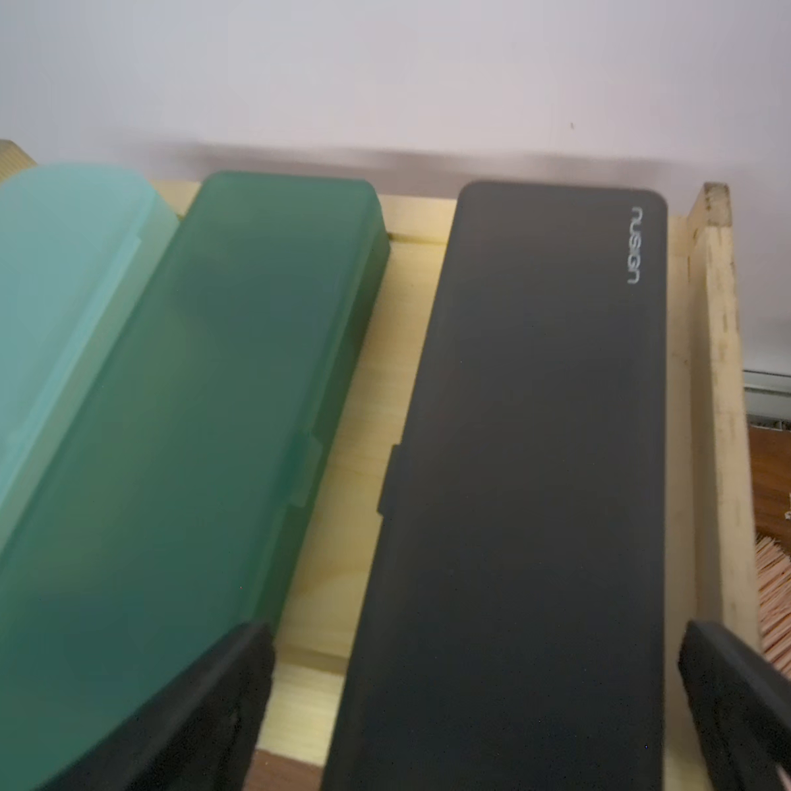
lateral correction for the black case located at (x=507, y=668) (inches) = right: 0.4
